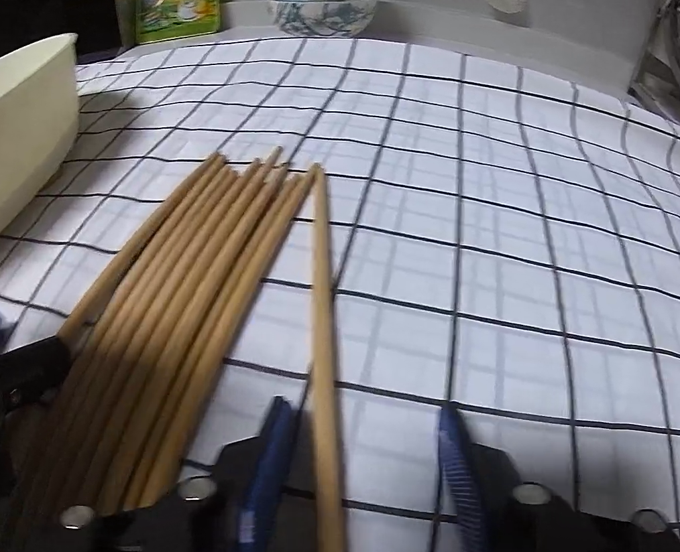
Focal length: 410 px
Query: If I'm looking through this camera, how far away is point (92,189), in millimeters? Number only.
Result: 213
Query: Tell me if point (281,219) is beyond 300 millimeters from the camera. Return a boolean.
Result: False
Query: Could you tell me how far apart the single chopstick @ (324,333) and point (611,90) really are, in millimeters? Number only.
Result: 496
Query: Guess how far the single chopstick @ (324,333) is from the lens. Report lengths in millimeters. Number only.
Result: 145
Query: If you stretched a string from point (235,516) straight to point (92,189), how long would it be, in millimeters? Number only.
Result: 219
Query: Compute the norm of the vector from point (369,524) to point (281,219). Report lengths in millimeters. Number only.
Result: 133
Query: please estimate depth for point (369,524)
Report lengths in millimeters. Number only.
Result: 101
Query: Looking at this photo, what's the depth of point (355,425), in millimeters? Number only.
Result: 123
